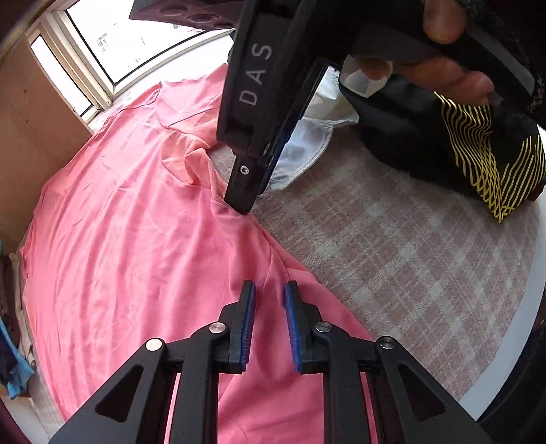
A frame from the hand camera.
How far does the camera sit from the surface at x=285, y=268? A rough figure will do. 13 centimeters
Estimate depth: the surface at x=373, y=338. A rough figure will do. 12 centimeters
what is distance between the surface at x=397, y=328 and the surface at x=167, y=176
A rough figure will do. 24 centimeters
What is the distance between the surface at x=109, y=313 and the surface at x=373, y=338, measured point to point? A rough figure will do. 23 centimeters
